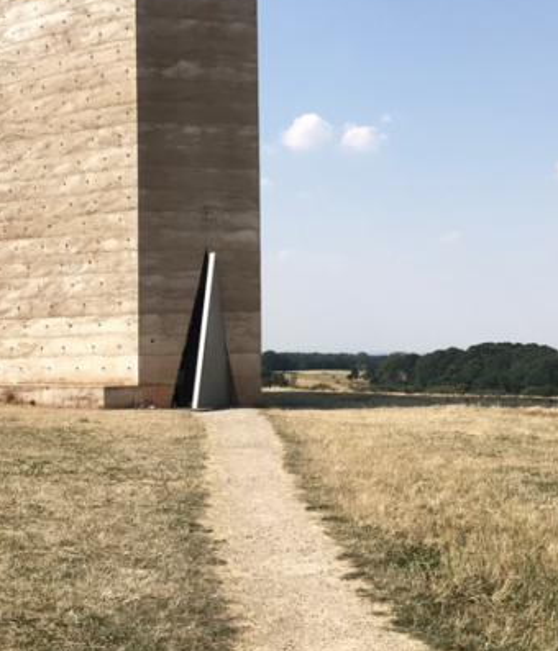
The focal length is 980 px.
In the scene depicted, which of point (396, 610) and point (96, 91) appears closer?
point (396, 610)

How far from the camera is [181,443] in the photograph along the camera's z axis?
67.4ft

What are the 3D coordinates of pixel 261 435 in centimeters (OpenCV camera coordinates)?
(-38, 244, 2216)

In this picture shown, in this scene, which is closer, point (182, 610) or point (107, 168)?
point (182, 610)

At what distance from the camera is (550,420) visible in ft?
87.9

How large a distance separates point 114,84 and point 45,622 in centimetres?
2669

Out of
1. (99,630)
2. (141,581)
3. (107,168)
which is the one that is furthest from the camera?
(107,168)

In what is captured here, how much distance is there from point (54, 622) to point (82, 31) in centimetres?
2873

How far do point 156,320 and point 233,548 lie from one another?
70.6 ft

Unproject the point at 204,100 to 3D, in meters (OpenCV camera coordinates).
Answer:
(-2.46, -7.40, 31.96)

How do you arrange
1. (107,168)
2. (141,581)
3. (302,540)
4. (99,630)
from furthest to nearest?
(107,168)
(302,540)
(141,581)
(99,630)

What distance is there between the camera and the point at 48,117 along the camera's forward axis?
112ft

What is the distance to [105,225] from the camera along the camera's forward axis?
1272 inches

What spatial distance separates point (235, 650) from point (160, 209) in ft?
83.3

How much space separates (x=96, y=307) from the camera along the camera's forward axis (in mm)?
32651

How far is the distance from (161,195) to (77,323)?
533cm

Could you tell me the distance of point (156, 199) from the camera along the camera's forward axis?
31.6 m

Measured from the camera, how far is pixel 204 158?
31.9 metres

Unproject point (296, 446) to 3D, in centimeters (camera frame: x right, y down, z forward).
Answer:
(34, 240, 1967)

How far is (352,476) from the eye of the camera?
1495 cm

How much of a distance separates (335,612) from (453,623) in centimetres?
100

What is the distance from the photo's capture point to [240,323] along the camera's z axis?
32293 millimetres

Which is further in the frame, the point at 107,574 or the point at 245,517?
the point at 245,517
